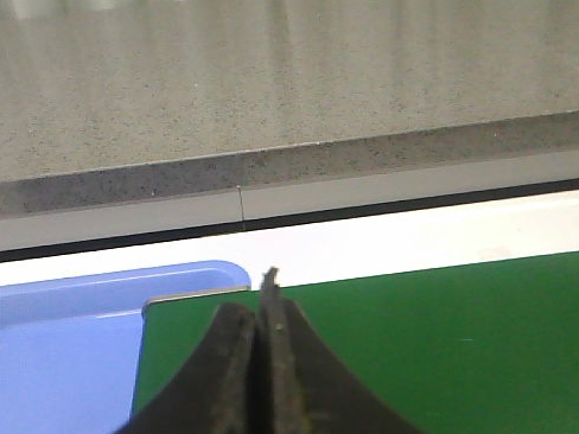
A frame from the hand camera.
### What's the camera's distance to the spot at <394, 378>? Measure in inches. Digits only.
13.9

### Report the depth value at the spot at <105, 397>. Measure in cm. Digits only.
43.8

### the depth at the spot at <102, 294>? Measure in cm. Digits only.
50.6

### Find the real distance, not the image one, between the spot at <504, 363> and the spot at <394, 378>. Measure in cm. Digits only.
6.6

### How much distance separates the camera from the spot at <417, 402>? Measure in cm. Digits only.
33.9

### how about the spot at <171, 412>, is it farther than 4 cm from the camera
Yes.

